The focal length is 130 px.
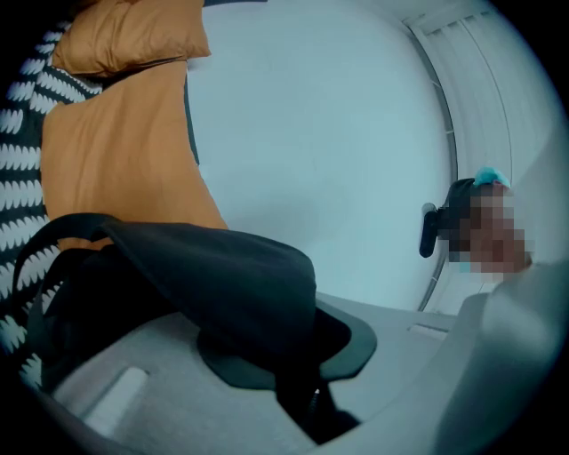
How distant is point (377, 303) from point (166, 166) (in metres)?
1.468

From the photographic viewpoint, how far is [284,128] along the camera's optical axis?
41.8cm

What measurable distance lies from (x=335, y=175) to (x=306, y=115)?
26.6 centimetres

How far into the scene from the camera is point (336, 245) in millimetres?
607

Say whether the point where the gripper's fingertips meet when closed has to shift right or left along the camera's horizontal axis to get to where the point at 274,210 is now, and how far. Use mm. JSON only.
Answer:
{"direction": "left", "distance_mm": 43}

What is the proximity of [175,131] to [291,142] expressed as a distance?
36.3 centimetres

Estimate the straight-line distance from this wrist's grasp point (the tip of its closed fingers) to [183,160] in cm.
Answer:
30.2

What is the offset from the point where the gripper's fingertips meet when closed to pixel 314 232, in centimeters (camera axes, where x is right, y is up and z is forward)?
(11.9, 2.5, 44.5)

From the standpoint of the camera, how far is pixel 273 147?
42.7cm

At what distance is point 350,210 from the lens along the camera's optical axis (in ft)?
1.897

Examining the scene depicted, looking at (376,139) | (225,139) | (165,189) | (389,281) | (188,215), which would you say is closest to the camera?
(165,189)

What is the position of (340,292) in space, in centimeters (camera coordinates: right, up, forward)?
(33.8, -40.0, 71.2)

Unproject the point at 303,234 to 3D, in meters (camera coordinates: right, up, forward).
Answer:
(0.080, -0.035, 0.543)

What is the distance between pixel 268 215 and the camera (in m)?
0.486

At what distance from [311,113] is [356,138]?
0.235m

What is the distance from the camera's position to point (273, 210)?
0.486 m

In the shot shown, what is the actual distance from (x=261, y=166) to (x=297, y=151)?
0.470ft

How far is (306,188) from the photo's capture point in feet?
1.634

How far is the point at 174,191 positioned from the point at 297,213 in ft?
1.315

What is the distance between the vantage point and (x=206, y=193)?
285mm

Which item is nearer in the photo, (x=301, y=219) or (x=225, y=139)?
(x=225, y=139)

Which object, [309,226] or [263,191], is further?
[309,226]

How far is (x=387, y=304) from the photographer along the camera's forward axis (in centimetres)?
100.0

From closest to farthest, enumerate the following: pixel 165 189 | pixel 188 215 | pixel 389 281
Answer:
pixel 165 189 → pixel 188 215 → pixel 389 281

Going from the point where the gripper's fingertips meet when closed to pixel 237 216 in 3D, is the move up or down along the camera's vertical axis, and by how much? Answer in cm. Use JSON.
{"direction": "up", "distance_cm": 8.6}

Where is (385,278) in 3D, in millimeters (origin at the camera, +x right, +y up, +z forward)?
(768, -403, 836)

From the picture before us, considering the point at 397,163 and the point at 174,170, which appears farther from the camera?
the point at 397,163
